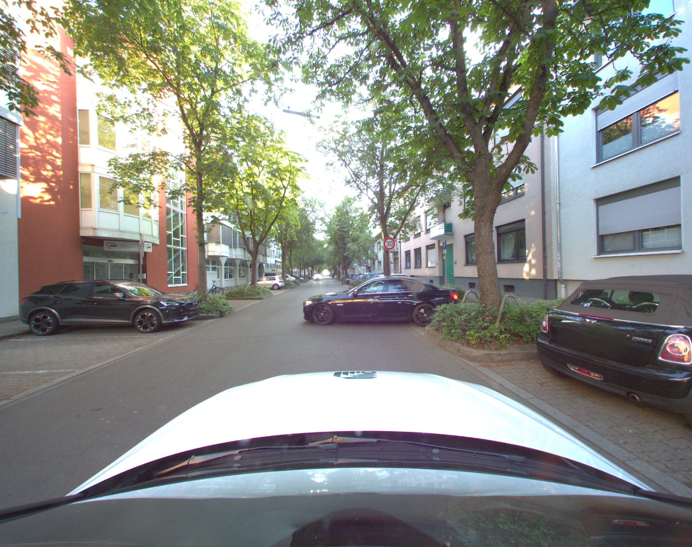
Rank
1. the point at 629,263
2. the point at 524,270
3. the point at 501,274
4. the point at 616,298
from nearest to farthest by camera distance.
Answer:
the point at 616,298 → the point at 629,263 → the point at 524,270 → the point at 501,274

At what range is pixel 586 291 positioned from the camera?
3379mm

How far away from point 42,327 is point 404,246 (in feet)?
90.3

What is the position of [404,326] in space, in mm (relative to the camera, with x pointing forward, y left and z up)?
(7541, -1707, -1516)

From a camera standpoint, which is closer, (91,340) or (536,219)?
(91,340)

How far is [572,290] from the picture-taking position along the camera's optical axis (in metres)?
3.51

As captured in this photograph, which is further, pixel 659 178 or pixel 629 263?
pixel 629 263

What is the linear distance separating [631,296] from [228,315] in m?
11.5

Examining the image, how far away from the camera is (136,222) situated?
539 inches

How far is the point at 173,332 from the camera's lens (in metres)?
7.74

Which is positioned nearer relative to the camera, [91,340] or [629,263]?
[91,340]

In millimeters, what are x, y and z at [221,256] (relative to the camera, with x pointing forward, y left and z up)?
(25889, 12210, 1641)

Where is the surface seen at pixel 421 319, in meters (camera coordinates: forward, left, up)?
(7.42, -2.17, -1.30)

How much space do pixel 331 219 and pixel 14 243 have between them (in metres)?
24.6

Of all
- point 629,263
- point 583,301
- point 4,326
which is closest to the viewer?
point 583,301

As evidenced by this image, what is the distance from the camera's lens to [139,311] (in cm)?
788

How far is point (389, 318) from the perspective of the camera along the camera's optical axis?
7.60m

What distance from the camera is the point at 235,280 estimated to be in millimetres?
32098

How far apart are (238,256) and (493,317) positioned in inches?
1119

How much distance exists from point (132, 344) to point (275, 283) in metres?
22.2

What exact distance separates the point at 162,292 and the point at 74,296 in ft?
7.04

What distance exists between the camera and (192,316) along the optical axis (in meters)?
8.97

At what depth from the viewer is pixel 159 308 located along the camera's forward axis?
303 inches
